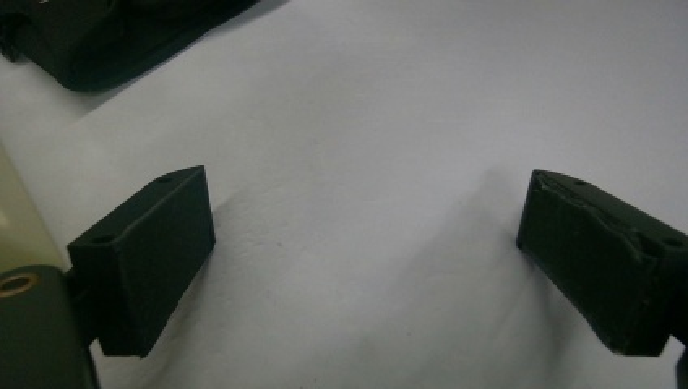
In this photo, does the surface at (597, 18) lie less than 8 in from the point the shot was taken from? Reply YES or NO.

YES.

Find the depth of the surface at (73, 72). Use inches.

4.3 in.

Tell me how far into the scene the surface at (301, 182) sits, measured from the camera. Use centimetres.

10.7 cm.

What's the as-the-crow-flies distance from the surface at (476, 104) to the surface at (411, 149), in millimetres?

31 mm.

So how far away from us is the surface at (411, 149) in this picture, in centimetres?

11.2 cm.

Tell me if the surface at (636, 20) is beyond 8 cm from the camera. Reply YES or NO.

YES.

